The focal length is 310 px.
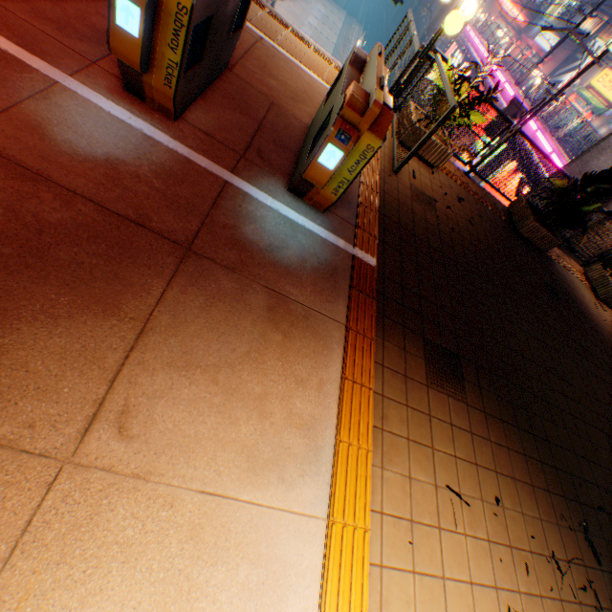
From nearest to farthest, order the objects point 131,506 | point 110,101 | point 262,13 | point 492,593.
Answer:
1. point 131,506
2. point 492,593
3. point 110,101
4. point 262,13

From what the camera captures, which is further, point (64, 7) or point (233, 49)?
point (233, 49)

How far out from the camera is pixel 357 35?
3419 centimetres

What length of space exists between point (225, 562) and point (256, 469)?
0.46 metres

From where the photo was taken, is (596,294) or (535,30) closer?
(596,294)

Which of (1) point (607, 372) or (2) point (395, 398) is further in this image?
(1) point (607, 372)

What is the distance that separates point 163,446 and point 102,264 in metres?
1.22

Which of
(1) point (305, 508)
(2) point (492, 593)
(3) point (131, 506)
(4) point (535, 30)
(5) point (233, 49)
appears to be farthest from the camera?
(4) point (535, 30)

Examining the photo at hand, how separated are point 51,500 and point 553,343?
21.7 ft

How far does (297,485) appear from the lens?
6.50 feet

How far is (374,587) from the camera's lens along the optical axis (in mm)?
1928

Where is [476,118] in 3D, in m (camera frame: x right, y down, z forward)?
(3.25, -3.58, 5.83)

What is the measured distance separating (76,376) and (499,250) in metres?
6.92

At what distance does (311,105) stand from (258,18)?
7.05 feet

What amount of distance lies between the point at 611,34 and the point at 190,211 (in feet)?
163

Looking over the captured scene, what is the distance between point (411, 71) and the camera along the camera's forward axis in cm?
551

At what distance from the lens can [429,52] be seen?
5641 mm

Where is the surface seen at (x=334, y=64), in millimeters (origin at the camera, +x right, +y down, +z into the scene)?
(573, -4907, 6219)

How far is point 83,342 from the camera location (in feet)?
5.73

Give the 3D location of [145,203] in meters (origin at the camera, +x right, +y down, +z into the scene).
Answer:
(-1.25, -0.81, 2.40)

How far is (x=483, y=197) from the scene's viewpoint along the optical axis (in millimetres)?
7203

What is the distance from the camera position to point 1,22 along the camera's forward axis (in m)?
2.50

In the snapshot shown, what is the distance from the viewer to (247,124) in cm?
362
